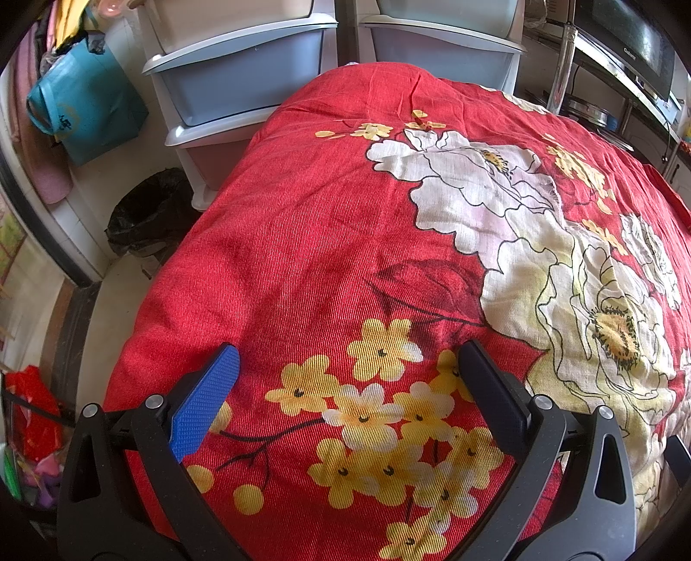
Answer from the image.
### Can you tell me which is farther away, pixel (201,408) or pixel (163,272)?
Pixel (163,272).

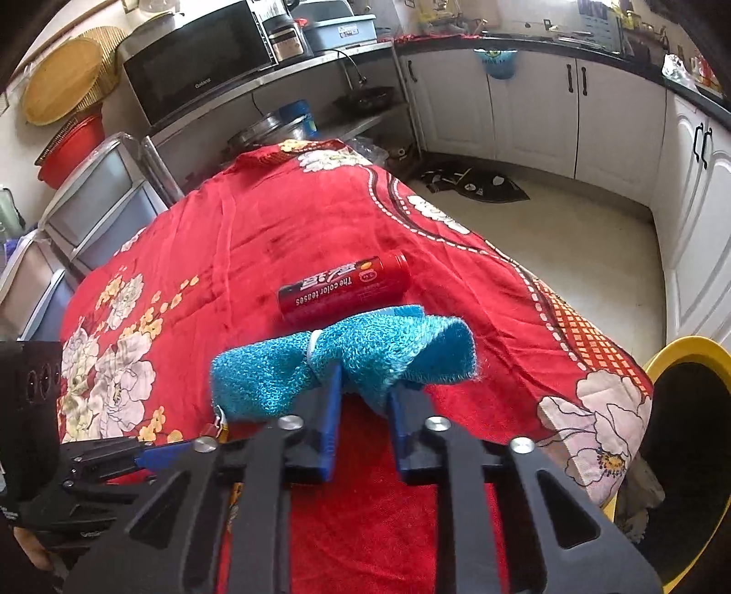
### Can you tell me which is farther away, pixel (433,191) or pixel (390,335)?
Pixel (433,191).

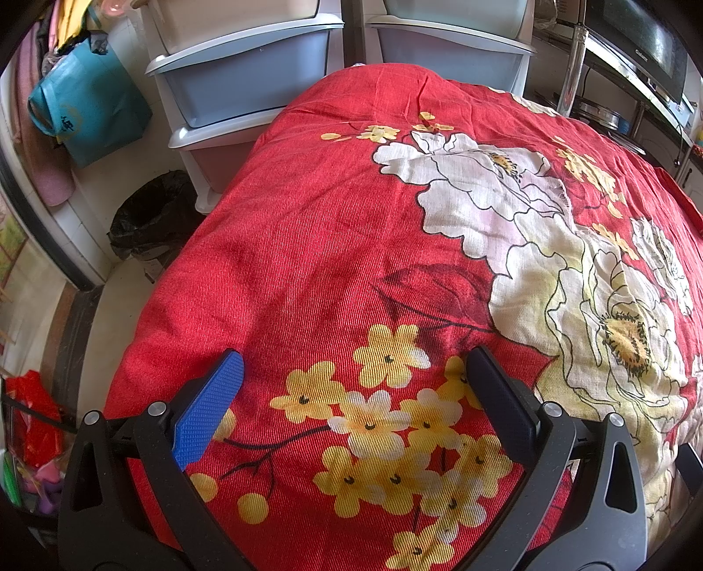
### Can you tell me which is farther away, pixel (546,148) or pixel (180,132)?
Pixel (180,132).

